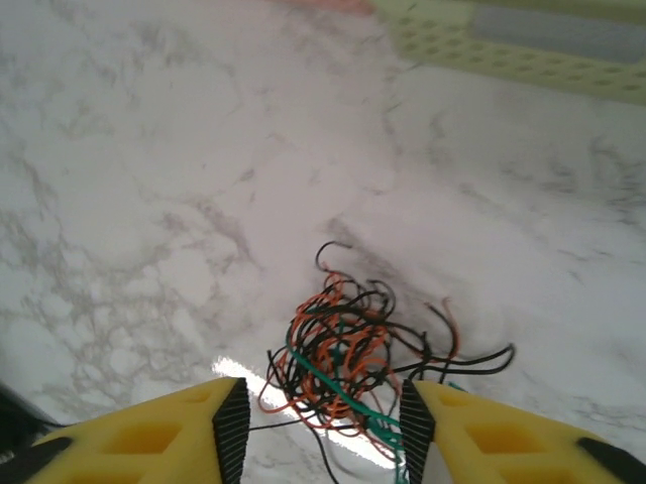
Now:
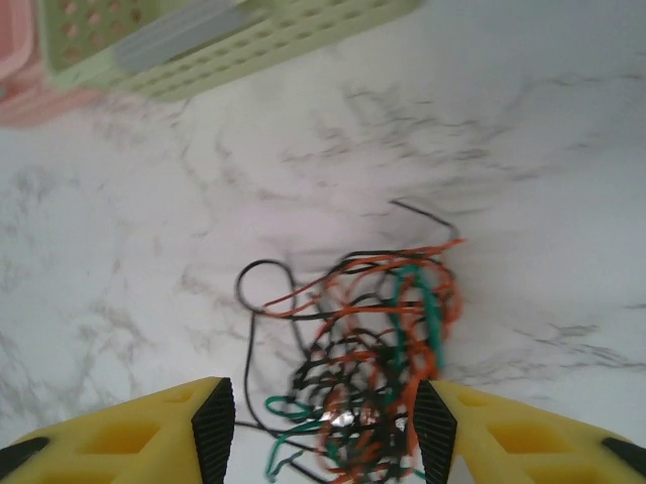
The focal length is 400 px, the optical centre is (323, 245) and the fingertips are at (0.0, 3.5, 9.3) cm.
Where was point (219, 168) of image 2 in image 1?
[425, 143]
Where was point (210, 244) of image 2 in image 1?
[380, 205]
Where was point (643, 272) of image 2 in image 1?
out of view
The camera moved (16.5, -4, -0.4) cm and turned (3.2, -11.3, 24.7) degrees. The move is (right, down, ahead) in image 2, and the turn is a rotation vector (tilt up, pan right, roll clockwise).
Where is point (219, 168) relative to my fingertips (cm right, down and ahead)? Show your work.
Match in image 1: (425, 143)
Lens distortion: small
With the camera's turn undone = (425, 143) rotated by (-3.2, 11.3, -24.7) degrees = (458, 109)
Shift in x = 458 − 219 = 239 px
Pixels from centre = 458 − 323 = 135 px
Depth = (focal length × move right − pixels from centre × move ahead) / shift = (400 × 16.5 − 135 × (-0.4)) / 239 = (6600 − (-54)) / 239 = 6654 / 239 = 27.8 cm
Right of the camera = (x − centre x) × depth / focal length = (219 − 323) × 27.8 / 400 = -7.2 cm
Down from the camera = (y − centre y) × depth / focal length = (168 − 245) × 27.8 / 400 = -5.4 cm
Offset = (right, down, depth) − fingertips = (-7.2, -5.4, 27.8) − (0.0, 3.5, 9.3) = (-7.2, -8.9, 18.5) cm
Between the fingers? no
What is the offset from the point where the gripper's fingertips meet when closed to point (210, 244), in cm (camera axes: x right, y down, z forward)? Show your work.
Match in image 1: (380, 205)
Lens distortion: small
With the camera's turn undone = (380, 205) rotated by (-3.2, 11.3, -24.7) degrees = (442, 187)
Shift in x = 442 − 210 = 232 px
Pixels from centre = 442 − 323 = 119 px
Depth = (focal length × move right − pixels from centre × move ahead) / shift = (400 × 16.5 − 119 × (-0.4)) / 232 = (6600 − (-47.6)) / 232 = 6647.6 / 232 = 28.7 cm
Right of the camera = (x − centre x) × depth / focal length = (210 − 323) × 28.7 / 400 = -8.1 cm
Down from the camera = (y − centre y) × depth / focal length = (244 − 245) × 28.7 / 400 = -0.1 cm
Offset = (right, down, depth) − fingertips = (-8.1, -0.1, 28.7) − (0.0, 3.5, 9.3) = (-8.1, -3.6, 19.4) cm
Between the fingers? no
